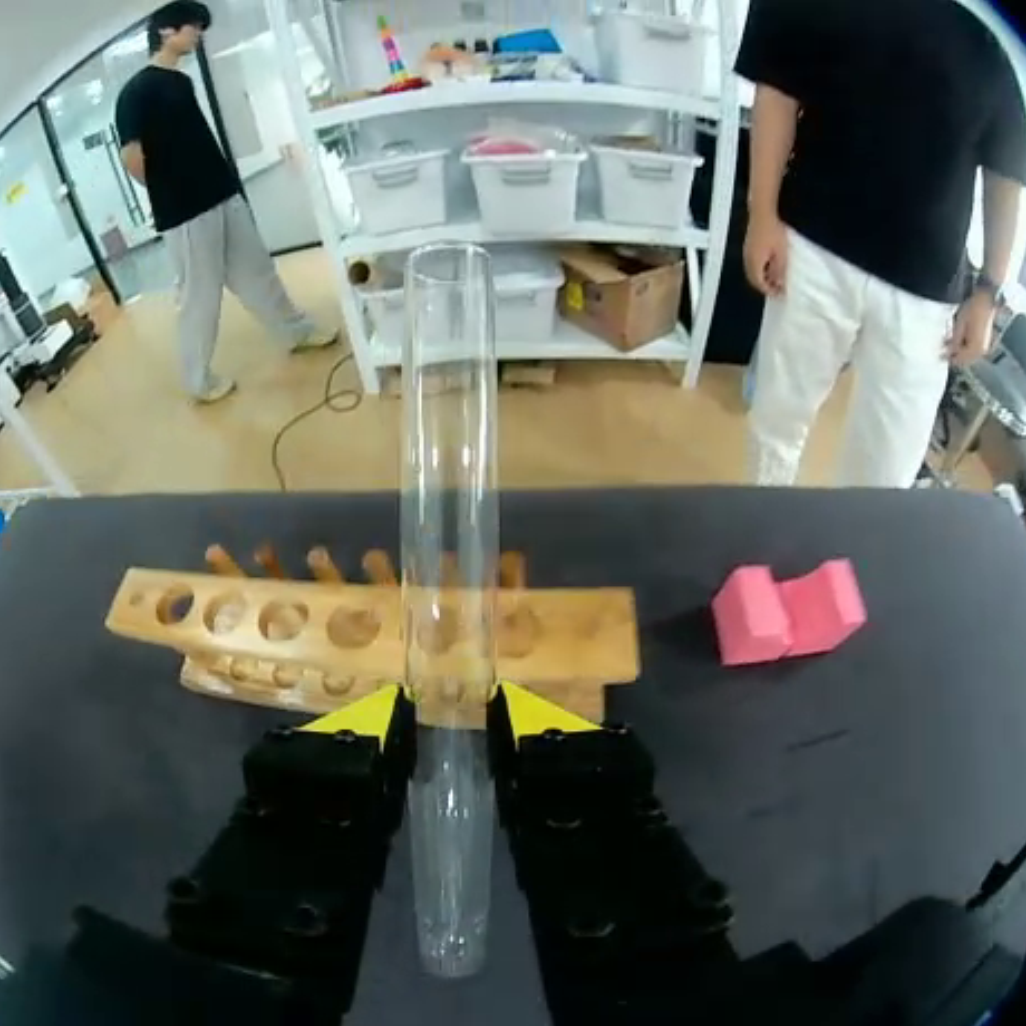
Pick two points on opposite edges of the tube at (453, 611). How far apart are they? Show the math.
True size ≈ 2.0 cm
Edge pixels: (404, 611), (494, 611)
Apparent size = 494 − 404 = 90 px
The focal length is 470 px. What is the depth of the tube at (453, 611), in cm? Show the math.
Distance from the camera = focal length × true size ÷ apparent size = 470 × 2.0 ÷ 90 = 10.4 cm
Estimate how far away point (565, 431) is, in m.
1.41
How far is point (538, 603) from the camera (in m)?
0.17
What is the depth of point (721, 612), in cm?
23.3
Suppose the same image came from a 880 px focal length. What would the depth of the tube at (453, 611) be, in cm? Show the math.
Distance from the camera = focal length × true size ÷ apparent size = 880 × 2.0 ÷ 90 = 19.6 cm
